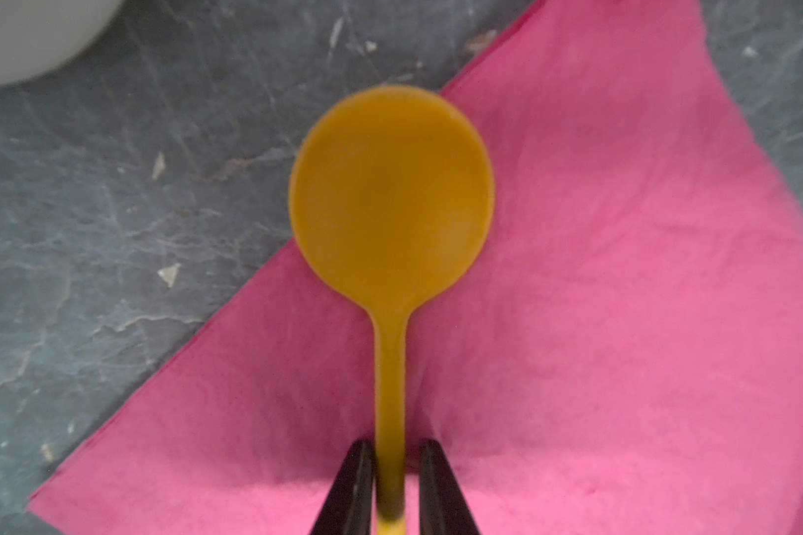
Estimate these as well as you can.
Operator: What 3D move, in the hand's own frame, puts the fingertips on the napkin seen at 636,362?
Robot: right: 66 millimeters, up: 27 millimeters, forward: 7 millimeters
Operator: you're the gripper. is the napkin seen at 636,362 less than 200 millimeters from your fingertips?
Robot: yes
